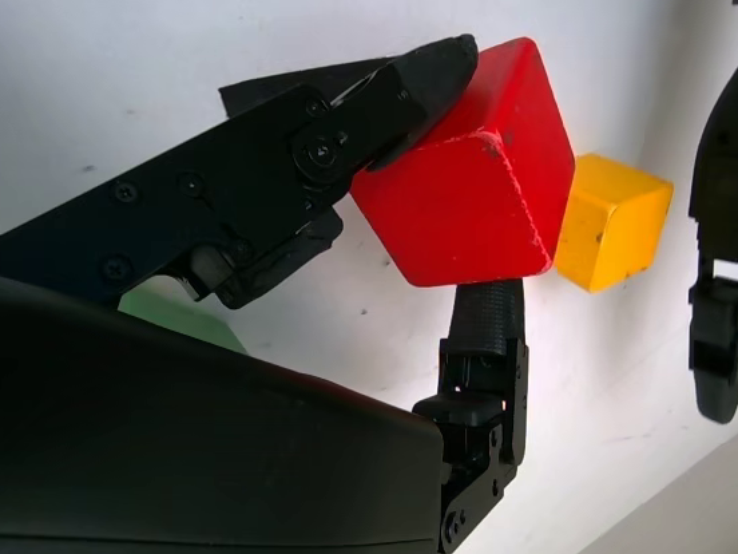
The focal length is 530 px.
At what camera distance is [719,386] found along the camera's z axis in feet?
0.925

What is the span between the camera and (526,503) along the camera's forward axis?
473 mm

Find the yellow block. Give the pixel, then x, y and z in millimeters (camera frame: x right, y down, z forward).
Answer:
(610, 221), at (107, -25, 227)

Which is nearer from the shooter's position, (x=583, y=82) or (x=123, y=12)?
(x=123, y=12)

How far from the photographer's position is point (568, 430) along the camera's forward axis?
0.440m

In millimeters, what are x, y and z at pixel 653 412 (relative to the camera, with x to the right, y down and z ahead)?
(299, 143, 531)

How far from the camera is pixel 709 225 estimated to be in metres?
0.247

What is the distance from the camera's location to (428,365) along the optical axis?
0.296 metres

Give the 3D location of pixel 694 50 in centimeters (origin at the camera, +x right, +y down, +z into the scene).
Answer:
(17.8, -12.4, 28.0)

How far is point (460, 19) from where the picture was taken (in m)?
0.202

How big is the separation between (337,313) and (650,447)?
516 mm

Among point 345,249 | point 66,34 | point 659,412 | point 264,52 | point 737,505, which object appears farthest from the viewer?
point 737,505

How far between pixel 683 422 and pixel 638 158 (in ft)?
1.468

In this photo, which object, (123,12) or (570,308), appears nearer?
(123,12)

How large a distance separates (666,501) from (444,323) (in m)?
0.629

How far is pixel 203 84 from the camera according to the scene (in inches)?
6.61

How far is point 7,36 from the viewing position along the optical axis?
0.140 metres

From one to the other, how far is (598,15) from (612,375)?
0.301m
